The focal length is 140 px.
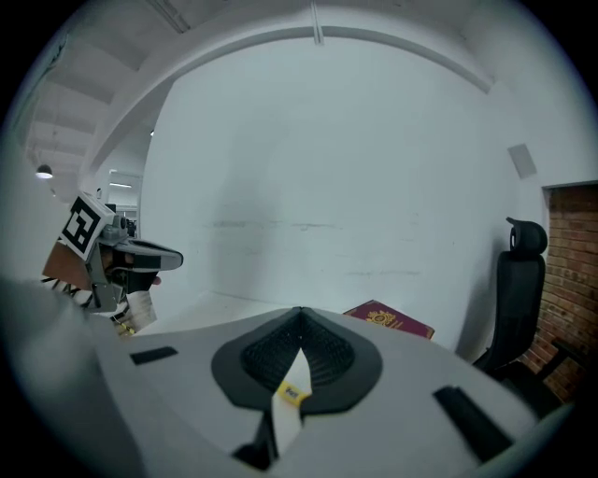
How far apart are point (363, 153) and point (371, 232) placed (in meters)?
0.270

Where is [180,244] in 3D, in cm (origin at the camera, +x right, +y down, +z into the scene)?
(-55.1, 2.6, 53.9)

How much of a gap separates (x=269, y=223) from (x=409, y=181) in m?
0.512

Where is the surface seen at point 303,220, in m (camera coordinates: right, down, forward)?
(0.010, -0.058, 0.458)

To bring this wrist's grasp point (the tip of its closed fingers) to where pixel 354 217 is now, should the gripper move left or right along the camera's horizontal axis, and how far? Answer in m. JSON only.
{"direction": "right", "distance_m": 0.183}

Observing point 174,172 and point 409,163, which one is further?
point 174,172

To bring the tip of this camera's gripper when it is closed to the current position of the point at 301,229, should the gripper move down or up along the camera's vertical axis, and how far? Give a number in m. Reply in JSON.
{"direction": "up", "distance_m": 0.084}

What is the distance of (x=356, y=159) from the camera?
1.366 ft

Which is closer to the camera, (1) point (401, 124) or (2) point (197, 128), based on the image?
(1) point (401, 124)

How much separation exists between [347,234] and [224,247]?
0.449m

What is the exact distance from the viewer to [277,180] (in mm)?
457

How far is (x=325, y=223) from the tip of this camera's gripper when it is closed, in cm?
36.8

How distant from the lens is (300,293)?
481 millimetres

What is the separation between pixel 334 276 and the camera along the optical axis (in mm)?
461

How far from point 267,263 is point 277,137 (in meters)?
0.456

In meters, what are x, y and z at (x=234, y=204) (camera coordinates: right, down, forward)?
(-0.243, -0.124, 0.485)

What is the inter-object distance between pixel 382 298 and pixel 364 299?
68 mm

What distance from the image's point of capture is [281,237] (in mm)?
472

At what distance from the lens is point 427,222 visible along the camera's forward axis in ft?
1.318

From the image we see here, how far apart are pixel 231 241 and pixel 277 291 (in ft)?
0.830

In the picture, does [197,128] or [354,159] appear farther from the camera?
[197,128]

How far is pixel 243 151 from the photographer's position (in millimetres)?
463

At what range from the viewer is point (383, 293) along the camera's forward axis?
44.4 cm

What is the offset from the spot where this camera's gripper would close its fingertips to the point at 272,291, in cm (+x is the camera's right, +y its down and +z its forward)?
(-9.4, 14.3, 38.8)

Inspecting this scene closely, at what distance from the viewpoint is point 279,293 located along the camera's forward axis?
1.611 feet
